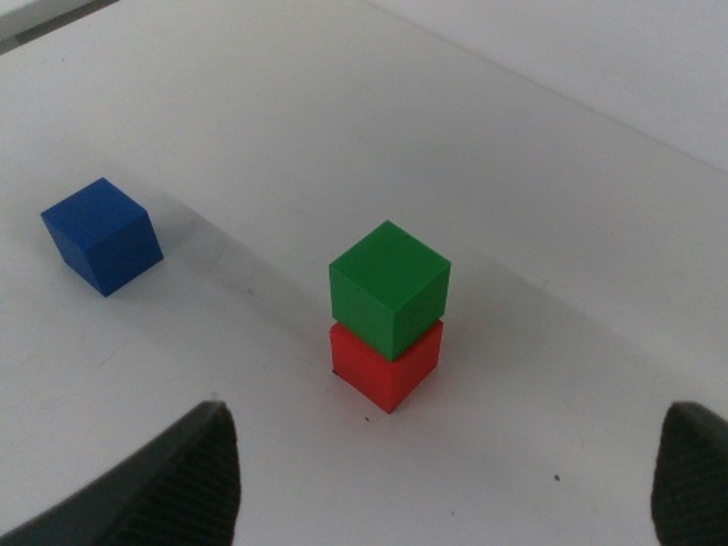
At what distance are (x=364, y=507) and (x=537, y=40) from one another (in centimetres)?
44.3

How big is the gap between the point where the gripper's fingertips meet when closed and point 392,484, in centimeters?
30.8

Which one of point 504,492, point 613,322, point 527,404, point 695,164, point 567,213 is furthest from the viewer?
point 695,164

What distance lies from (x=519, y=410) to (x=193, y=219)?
0.284 meters

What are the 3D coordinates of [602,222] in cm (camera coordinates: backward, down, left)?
(-54.4, -4.1, -19.3)

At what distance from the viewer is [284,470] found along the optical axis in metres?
0.417

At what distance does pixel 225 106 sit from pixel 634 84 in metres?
0.359

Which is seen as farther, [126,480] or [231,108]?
[231,108]

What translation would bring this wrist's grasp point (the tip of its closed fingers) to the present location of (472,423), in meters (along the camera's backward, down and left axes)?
(-0.316, 0.065, -0.055)

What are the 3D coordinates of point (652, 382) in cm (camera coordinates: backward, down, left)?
(-45.3, 7.4, -19.5)

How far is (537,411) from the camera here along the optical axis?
0.440 m

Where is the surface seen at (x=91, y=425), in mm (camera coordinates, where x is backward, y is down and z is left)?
(-436, 94, 166)

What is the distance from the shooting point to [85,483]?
414mm

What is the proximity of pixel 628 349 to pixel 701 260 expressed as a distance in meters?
0.112

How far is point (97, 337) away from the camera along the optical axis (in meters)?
0.475

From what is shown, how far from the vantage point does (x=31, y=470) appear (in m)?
0.419

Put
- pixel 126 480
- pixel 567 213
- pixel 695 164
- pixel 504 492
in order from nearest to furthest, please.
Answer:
pixel 126 480 → pixel 504 492 → pixel 567 213 → pixel 695 164

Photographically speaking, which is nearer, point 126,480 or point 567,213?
point 126,480

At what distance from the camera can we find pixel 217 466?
0.354 ft

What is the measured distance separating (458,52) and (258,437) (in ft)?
1.437

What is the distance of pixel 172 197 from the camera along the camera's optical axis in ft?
1.817

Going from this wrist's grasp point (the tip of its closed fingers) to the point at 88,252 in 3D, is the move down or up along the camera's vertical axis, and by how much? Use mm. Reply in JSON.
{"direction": "up", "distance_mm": 45}

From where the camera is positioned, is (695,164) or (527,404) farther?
(695,164)

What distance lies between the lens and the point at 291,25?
0.703 m

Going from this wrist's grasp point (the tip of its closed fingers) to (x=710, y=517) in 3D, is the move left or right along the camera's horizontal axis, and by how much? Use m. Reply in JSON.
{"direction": "right", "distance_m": 0.035}

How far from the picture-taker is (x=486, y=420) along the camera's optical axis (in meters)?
0.435

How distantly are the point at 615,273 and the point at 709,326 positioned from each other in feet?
0.248
